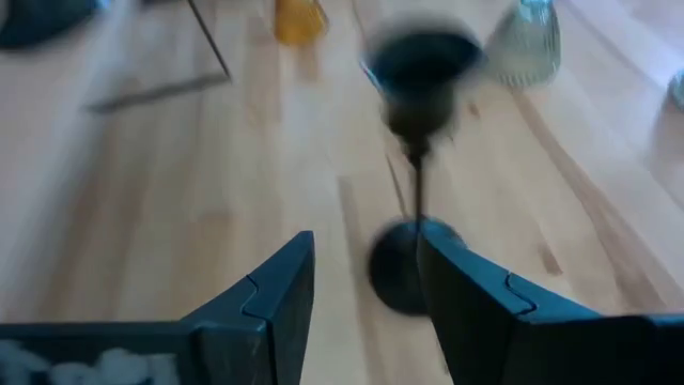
the tall black holder at <419, 60> distance (gripper tips) = 6.3 cm
